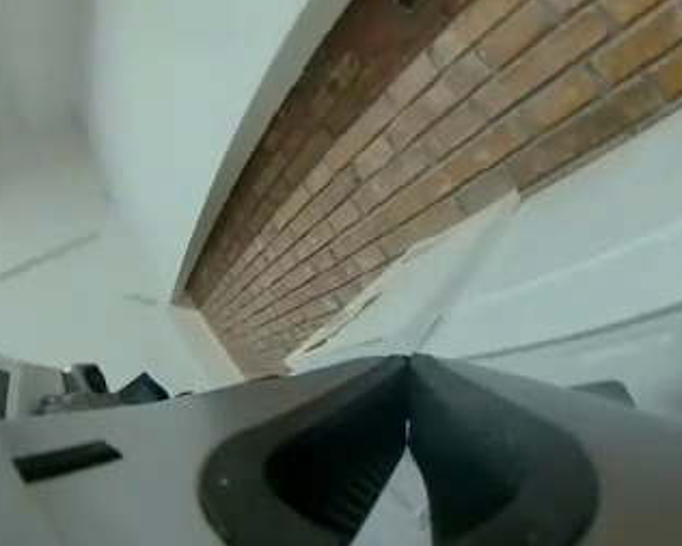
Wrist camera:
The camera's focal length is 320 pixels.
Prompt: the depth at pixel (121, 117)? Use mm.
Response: roughly 1340mm

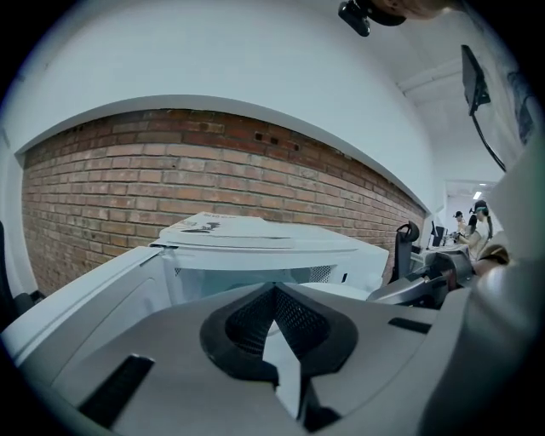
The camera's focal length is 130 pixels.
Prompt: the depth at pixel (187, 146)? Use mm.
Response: roughly 442mm

